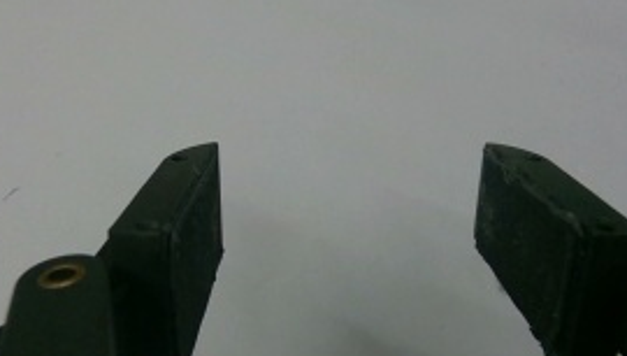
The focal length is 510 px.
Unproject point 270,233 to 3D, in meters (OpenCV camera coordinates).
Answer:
(-0.013, 0.016, 0.152)

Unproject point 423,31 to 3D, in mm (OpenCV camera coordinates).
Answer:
(46, -61, 207)

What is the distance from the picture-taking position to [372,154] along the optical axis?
0.169 m

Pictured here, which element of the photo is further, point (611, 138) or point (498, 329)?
point (611, 138)

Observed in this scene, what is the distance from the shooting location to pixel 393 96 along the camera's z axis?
0.185 m

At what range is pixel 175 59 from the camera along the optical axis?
0.202 m

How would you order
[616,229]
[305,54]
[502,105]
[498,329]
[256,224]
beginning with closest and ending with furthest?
[616,229] → [498,329] → [256,224] → [502,105] → [305,54]

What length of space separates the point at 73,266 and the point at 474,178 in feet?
0.415

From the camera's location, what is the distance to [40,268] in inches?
2.70

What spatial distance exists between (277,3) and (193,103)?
68 mm

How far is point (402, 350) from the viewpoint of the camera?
13.1 centimetres

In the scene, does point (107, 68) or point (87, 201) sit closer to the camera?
point (87, 201)

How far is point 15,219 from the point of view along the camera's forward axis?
0.158 m

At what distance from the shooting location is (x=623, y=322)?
7.3 cm

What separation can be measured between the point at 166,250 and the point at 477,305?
9.6 cm

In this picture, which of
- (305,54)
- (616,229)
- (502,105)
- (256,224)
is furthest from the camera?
(305,54)

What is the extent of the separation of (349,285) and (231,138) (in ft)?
0.220

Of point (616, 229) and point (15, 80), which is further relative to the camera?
point (15, 80)

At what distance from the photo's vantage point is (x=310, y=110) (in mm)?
182

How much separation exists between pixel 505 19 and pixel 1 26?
0.726 feet

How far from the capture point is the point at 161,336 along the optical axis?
0.239 feet

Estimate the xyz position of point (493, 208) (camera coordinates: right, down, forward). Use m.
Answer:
(0.033, 0.005, 0.094)

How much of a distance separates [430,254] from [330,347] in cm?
3.9
